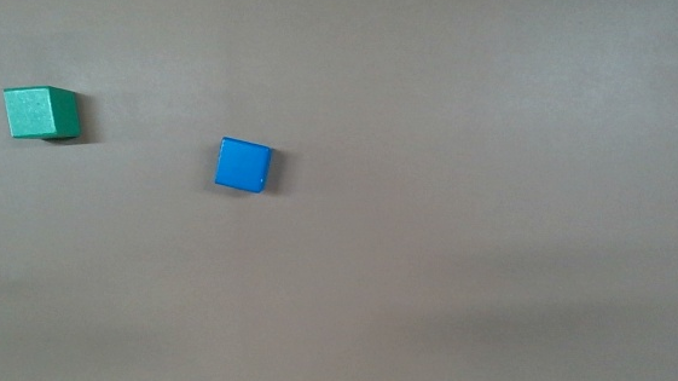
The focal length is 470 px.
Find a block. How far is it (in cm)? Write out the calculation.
Position in the image: (41, 111)
Edge pixels: (40, 85), (44, 138)
Apparent size = √((44 − 40)² + (138 − 85)²) = 53 px
Real size ≈ 5.4 cm
Depth = focal length × real size ÷ apparent size = 470 × 5.4 ÷ 53 = 47.9 cm
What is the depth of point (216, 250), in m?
0.558
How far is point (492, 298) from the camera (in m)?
0.564
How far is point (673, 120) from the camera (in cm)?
52.2
